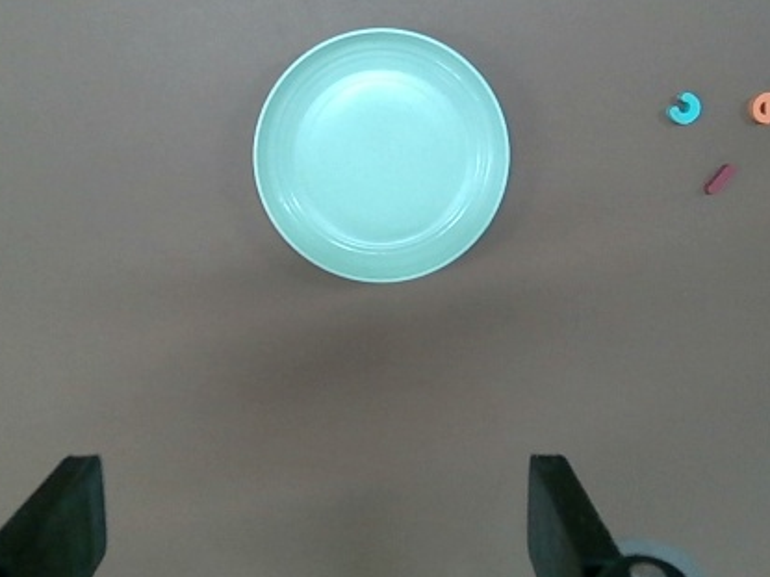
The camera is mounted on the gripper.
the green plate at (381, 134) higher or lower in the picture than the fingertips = higher
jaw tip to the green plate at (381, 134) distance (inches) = 17
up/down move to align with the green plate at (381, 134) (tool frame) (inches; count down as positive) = -3
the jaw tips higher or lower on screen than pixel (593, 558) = higher
